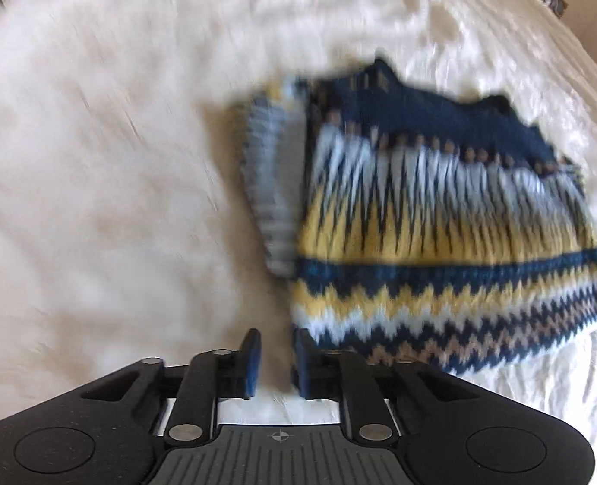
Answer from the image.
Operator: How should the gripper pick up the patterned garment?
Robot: Pinch a fold gently, without snagging the knit
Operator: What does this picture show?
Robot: A black two-fingered gripper is above a pale, wrinkled cloth on which lies a folded, patterned knit garment in navy, yellow, light blue and brown.
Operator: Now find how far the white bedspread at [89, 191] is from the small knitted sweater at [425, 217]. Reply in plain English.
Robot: The white bedspread at [89, 191] lies at a distance from the small knitted sweater at [425, 217] of about 9.4 inches.
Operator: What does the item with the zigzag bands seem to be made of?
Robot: Knitted yarn
